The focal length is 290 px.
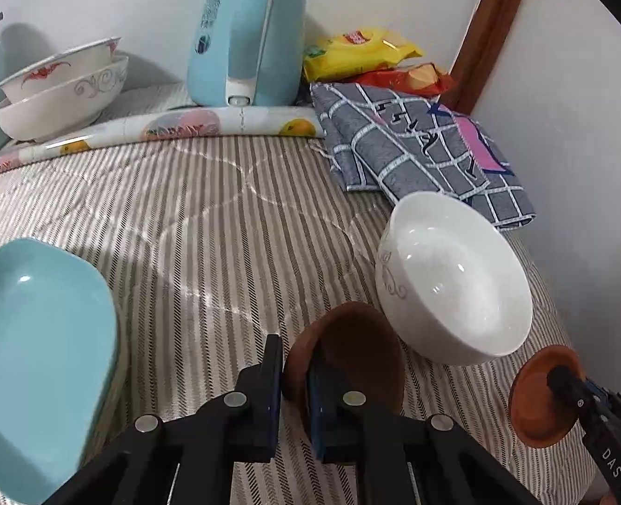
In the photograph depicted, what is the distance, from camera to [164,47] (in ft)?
1.016

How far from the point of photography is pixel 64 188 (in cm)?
19.2

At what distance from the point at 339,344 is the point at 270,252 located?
0.094m

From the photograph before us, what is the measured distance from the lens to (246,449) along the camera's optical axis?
5.9 cm

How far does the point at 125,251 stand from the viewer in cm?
17.2

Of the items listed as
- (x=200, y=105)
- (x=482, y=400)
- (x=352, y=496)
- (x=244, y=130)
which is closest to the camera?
(x=352, y=496)

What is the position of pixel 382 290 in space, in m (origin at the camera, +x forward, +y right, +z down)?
(0.163, 0.042, 0.022)

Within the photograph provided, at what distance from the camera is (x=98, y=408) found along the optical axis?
81mm

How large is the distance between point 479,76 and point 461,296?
511 millimetres

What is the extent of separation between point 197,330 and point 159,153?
0.187m

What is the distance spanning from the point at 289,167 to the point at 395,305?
17.3 cm

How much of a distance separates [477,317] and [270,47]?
0.318 metres

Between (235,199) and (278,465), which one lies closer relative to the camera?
(278,465)

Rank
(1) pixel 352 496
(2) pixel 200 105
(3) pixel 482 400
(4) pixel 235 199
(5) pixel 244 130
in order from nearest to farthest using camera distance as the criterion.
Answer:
(1) pixel 352 496
(3) pixel 482 400
(4) pixel 235 199
(5) pixel 244 130
(2) pixel 200 105

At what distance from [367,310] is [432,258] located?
0.104m

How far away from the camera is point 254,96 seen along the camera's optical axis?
0.924 ft

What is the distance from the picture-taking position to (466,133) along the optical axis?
30.4 centimetres

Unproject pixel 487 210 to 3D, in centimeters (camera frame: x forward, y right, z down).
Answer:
(29.1, 21.1, -5.3)

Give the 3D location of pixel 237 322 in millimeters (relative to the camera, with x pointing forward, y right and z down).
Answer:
(163, -43, 42)

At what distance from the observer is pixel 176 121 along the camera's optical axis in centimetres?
24.1

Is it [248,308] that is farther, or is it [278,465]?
[248,308]

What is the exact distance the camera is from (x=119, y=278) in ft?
0.520

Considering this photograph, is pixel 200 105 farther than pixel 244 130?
Yes
